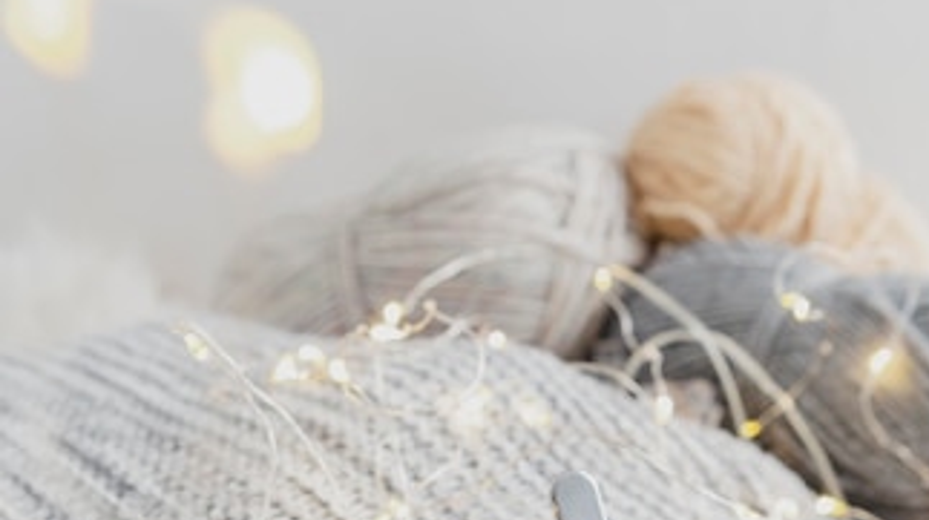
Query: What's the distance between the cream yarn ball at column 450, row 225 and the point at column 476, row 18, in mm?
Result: 214 mm
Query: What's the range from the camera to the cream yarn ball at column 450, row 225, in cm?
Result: 75.0 cm
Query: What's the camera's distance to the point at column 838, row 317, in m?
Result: 0.705 m
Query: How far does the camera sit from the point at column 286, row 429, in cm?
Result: 59.0 cm
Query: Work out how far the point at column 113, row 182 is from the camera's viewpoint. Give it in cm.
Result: 97.6 cm
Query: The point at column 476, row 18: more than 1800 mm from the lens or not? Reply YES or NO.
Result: NO
